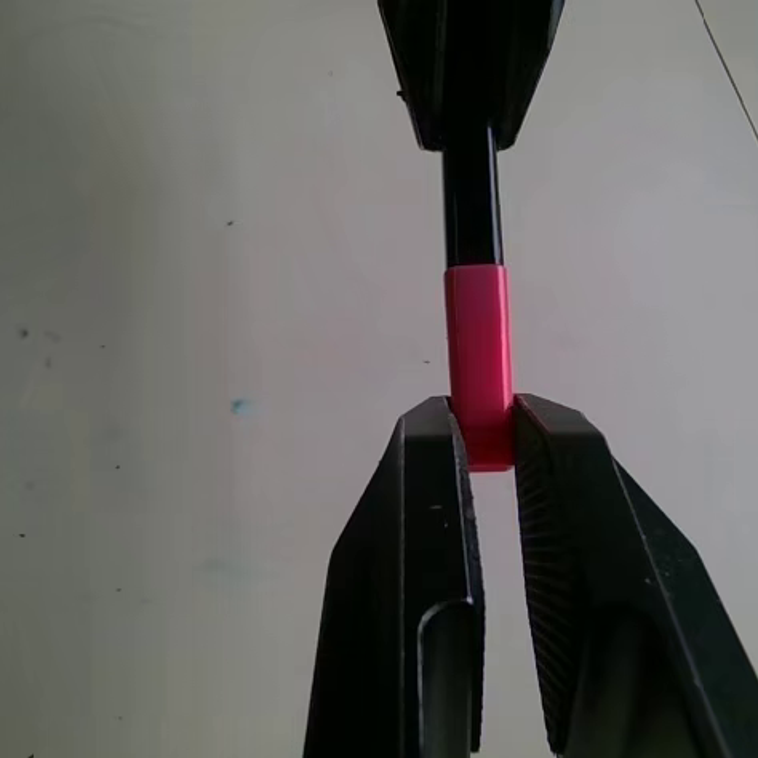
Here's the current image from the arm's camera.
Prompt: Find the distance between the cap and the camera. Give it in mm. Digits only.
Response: 99

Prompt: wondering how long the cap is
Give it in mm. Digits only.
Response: 33

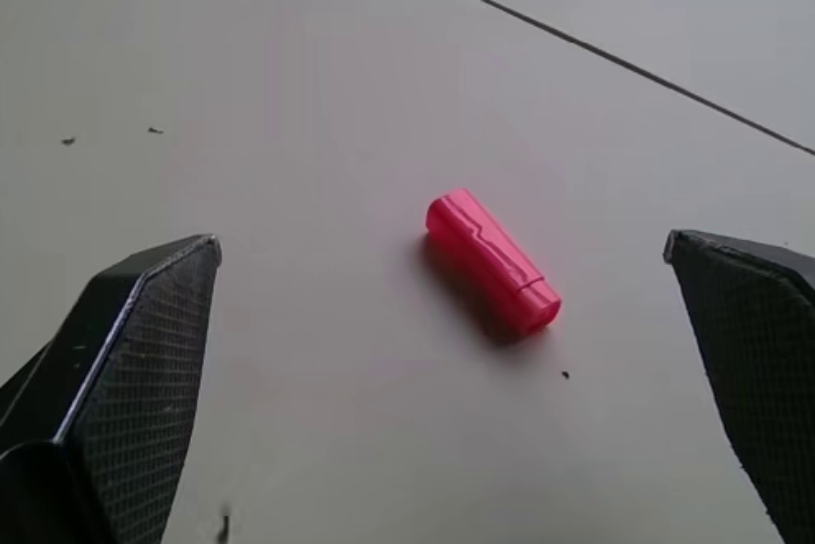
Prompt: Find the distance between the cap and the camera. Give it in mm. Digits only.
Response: 132

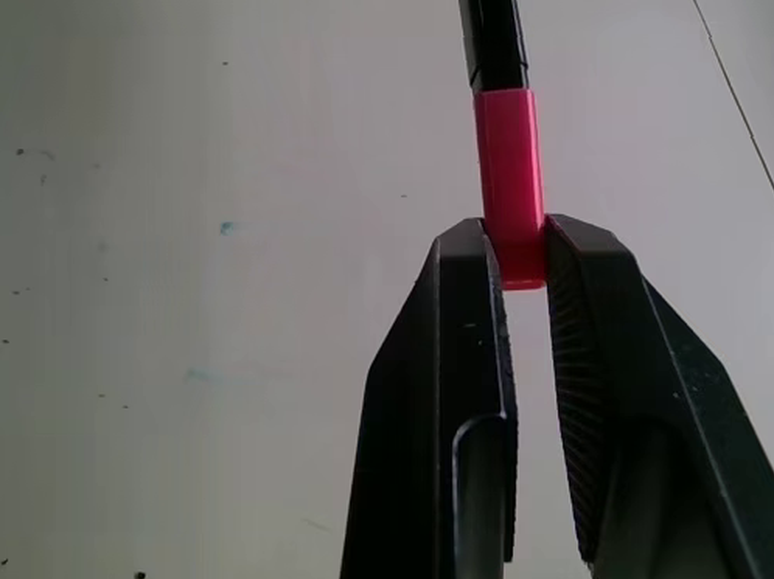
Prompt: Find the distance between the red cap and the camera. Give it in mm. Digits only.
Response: 99

